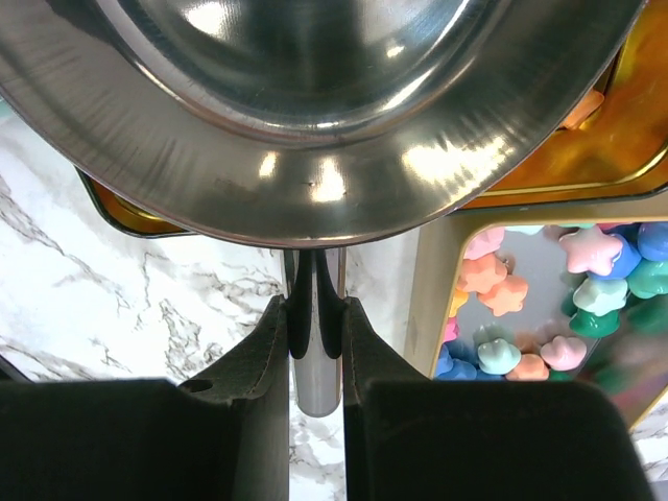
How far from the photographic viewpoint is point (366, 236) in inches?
4.25

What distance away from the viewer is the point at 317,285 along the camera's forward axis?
118 mm

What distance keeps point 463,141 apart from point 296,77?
5.0cm

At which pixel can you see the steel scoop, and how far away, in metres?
[313, 104], 0.118 metres

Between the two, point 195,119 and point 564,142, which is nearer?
point 195,119

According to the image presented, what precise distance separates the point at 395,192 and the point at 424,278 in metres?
0.09

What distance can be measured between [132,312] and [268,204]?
0.15 metres

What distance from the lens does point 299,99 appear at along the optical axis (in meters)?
0.12

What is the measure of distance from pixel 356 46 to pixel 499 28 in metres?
0.04

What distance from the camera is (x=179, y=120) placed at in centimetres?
10.8

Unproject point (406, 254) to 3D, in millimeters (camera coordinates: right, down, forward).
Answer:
(34, 1, 201)

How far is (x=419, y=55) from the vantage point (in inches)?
4.60

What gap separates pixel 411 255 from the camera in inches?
7.91

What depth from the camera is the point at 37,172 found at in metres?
0.17

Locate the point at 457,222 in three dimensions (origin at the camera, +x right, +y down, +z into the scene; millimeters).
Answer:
(41, -10, 138)

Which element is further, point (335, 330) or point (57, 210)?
point (57, 210)

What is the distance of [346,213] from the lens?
0.361 feet

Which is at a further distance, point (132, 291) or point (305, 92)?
point (132, 291)
